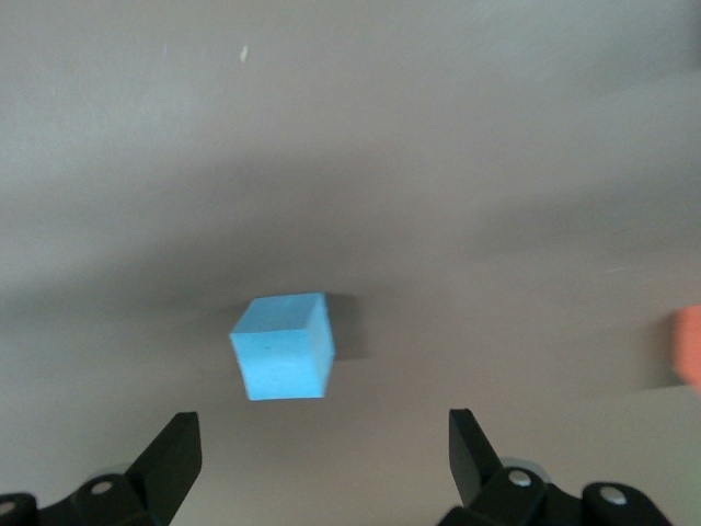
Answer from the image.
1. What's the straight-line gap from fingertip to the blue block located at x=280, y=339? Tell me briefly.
I'd put it at 12.8 centimeters.
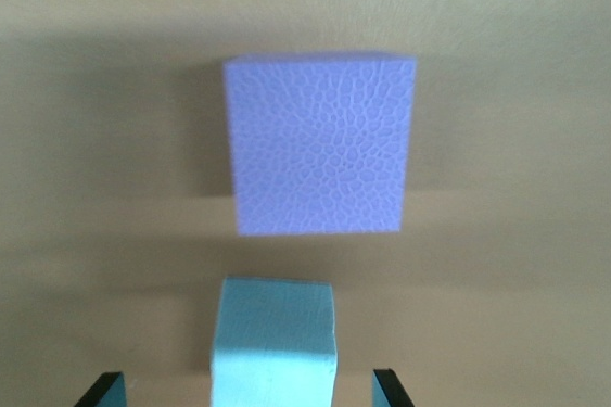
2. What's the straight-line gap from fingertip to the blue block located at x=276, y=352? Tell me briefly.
I'd put it at 2.9 centimeters.
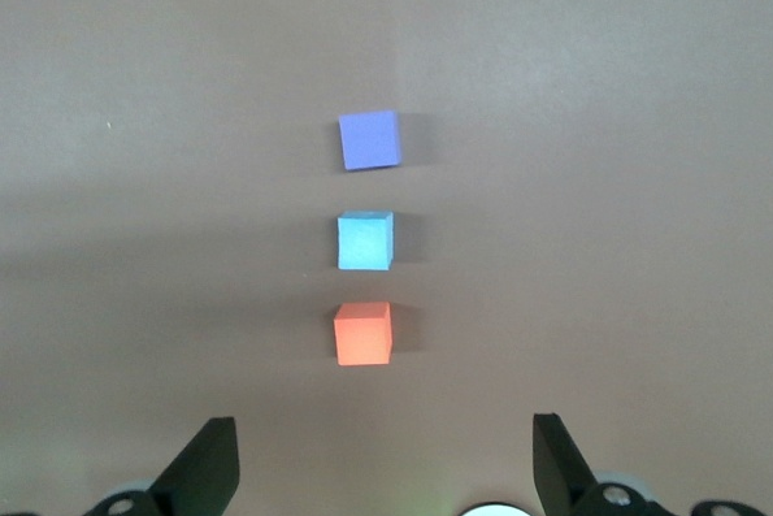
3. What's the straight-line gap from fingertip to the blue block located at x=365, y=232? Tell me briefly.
I'd put it at 42.4 centimeters.
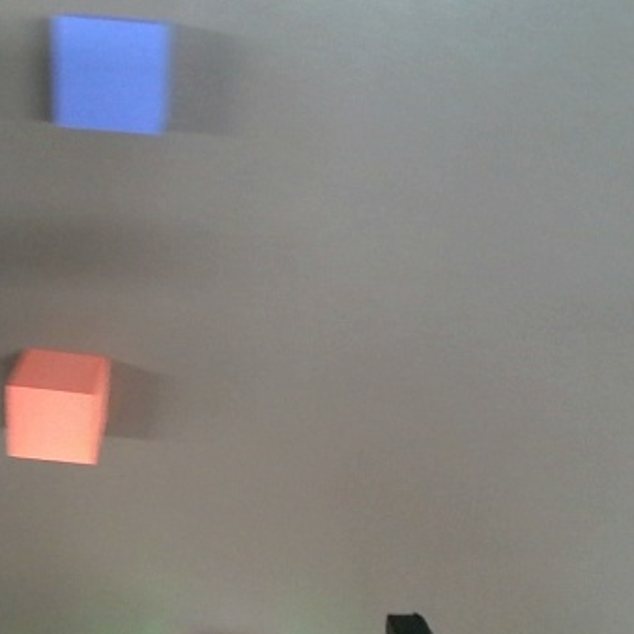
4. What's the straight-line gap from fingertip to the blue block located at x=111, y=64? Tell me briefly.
I'd put it at 33.7 centimeters.
